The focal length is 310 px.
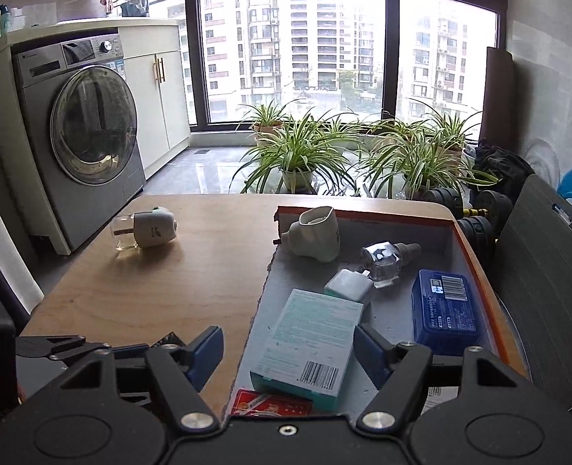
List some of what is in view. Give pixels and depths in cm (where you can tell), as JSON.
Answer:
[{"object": "washing machine", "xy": [86, 148], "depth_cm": 98.2}, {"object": "small white charger", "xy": [349, 285], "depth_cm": 29.2}, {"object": "clear bottle", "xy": [386, 256]}, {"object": "teal box", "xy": [311, 339], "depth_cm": 23.8}]

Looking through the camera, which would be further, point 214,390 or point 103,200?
point 103,200

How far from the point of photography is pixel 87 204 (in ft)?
3.44

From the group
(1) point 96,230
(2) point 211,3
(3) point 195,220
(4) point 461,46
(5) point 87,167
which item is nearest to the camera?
(3) point 195,220

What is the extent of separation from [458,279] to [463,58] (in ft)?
6.01

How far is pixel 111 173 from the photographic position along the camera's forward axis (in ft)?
3.63

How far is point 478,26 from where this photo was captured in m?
1.29

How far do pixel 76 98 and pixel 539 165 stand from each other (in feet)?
6.54

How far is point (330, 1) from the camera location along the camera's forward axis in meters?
1.43

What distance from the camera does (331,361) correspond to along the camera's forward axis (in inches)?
8.63

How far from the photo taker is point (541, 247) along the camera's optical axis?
0.59 m

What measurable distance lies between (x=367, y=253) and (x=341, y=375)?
6.23 inches

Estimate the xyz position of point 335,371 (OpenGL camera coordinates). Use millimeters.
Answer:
(37, -102, -212)

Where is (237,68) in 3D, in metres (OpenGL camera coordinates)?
(-0.308, 1.042, -1.758)

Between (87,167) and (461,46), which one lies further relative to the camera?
(461,46)

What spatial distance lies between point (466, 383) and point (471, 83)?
6.728ft

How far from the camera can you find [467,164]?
4.242 ft

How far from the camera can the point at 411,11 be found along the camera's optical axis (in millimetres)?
1361
